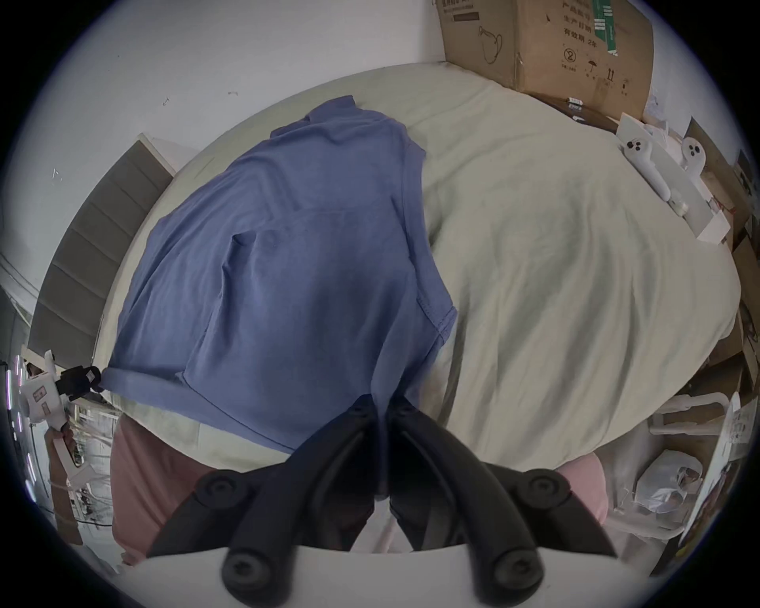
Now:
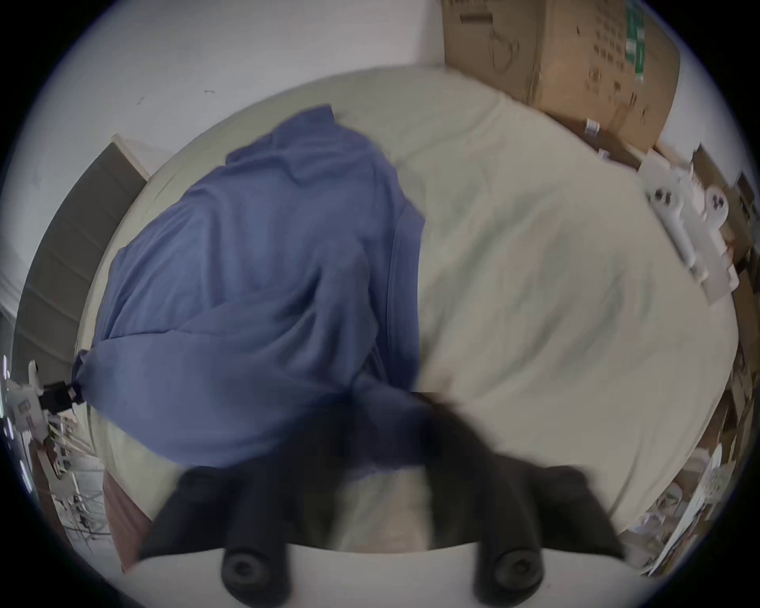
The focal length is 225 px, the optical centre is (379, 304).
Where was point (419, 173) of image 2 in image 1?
[422, 131]
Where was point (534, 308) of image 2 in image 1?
[505, 189]
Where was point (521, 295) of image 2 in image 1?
[495, 183]
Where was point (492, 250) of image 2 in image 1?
[473, 163]
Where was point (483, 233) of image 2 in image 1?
[466, 156]
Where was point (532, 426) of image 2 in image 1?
[517, 251]
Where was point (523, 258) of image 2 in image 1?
[496, 167]
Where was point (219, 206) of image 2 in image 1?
[272, 160]
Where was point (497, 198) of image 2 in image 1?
[478, 140]
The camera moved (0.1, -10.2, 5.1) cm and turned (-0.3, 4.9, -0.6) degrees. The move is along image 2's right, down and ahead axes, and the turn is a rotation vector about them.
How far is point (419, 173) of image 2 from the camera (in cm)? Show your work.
Match in image 1: (422, 131)
Lens distortion: too large to triangulate
Estimated depth ≈ 17.7 cm
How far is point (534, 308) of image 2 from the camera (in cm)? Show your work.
Match in image 1: (505, 189)
Lens distortion: too large to triangulate
Estimated depth ≈ 11.7 cm
